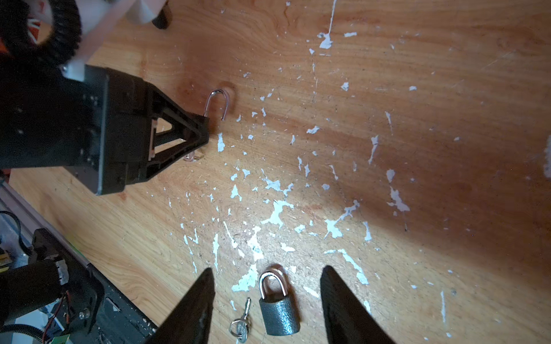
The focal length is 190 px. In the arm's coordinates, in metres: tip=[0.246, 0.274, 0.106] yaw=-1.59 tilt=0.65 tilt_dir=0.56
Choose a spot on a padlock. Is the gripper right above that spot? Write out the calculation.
Padlock: at (280, 317)
Spot straight below the gripper: (305, 230)
Error right in the picture ≈ -0.022 m
Error up in the picture ≈ -0.071 m
Picture right, in the arm's axes = (cos(yaw), sin(yaw)) = (cos(-1.59), sin(-1.59)) = (-0.019, -1.000)
Picture up, in the arm's axes = (-sin(yaw), cos(yaw)) = (1.000, -0.019)
Move = error right · picture right + error up · picture up = -0.022 · (-0.019, -1.000) + (-0.071) · (1.000, -0.019) = (-0.071, 0.023) m
New position = tip + move = (0.246, 0.274) + (-0.071, 0.023) = (0.175, 0.297) m
Length of the move = √((-0.071)² + 0.023²) = 0.075 m
Lined up (within 0.02 m)? 0.075 ≥ 0.02, so no
